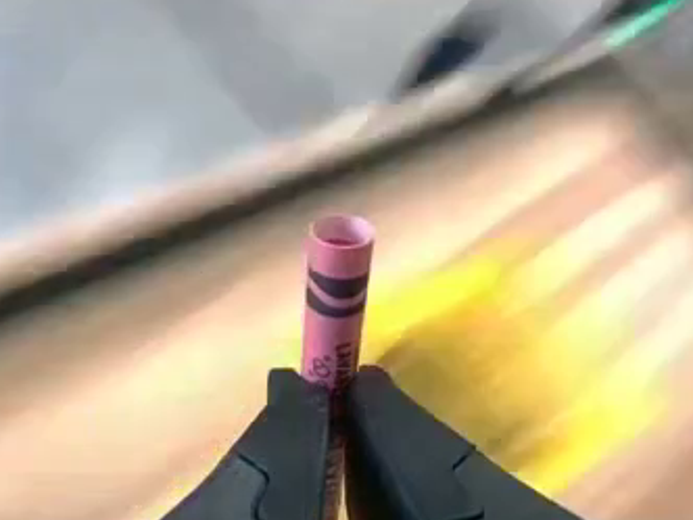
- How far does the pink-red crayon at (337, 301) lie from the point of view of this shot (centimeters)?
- 9.2cm.
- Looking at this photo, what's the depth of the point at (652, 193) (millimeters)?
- 600mm.
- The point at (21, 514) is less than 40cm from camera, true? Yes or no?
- Yes.
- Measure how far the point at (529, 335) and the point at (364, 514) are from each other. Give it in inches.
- 12.1in.
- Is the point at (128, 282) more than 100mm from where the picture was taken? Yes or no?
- Yes.
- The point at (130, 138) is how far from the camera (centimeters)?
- 143.7cm.
